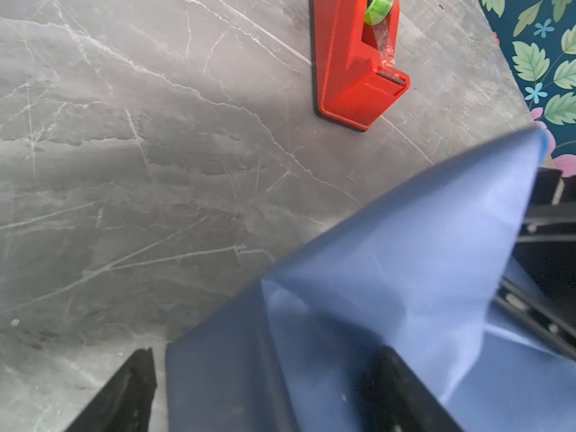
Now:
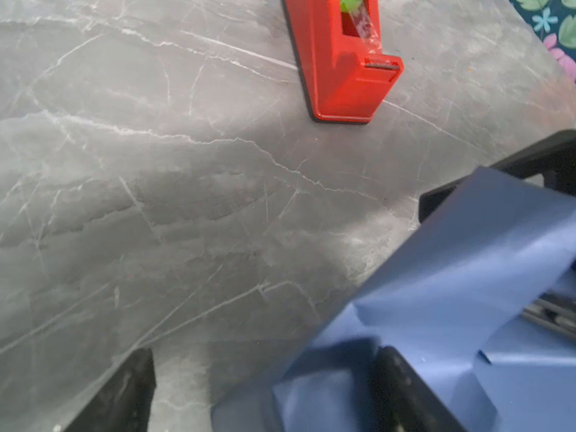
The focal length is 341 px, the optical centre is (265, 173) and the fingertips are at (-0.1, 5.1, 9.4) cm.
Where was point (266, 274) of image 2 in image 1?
[244, 238]
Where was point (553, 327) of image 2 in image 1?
[503, 303]
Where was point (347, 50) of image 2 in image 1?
[363, 55]
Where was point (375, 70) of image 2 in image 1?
[384, 80]
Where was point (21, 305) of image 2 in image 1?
[4, 197]
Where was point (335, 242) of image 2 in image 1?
[313, 228]
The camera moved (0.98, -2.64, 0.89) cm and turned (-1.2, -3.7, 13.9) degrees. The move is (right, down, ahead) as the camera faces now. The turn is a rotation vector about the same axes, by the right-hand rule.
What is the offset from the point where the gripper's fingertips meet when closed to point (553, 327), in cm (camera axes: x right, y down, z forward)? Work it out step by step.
Match in image 1: (503, 303)
Lens distortion: small
With the camera's turn undone = (503, 303) rotated by (1.2, 3.7, -13.9) degrees = (561, 235)
Parallax in y = 235 - 327 = -92 px
Pixels from centre = 235 - 173 = 62 px
Depth = (focal length * move down - pixels from centre * move ahead) / parallax = (341 * (-2.64) - 62 * 0.89) / (-92) = (-900.24 - 55.18) / (-92) = -955.42 / (-92) = 10.4 cm
Right of the camera ≈ 8.9 cm
Down from the camera ≈ 4.4 cm
From the fingertips = (right, down, depth) - fingertips = (8.9, 4.4, 10.4) - (-0.1, 5.1, 9.4) = (9.0, -0.7, 1.0) cm
Between the fingers? no
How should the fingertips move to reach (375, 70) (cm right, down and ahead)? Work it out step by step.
Match in image 1: (384, 80)
Lens distortion: small
With the camera's turn undone = (384, 80) rotated by (1.2, 3.7, -13.9) degrees = (382, 41)
Parallax in y = 41 - 70 = -29 px
Pixels from centre = 41 - 173 = -132 px
Depth = (focal length * move down - pixels from centre * move ahead) / parallax = (341 * (-2.64) - (-132) * 0.89) / (-29) = (-900.24 - (-117.48)) / (-29) = -782.76 / (-29) = 27.0 cm
Right of the camera ≈ 8.7 cm
Down from the camera ≈ -7.7 cm
From the fingertips = (right, down, depth) - fingertips = (8.7, -7.7, 27.0) - (-0.1, 5.1, 9.4) = (8.8, -12.8, 17.6) cm
Between the fingers? no
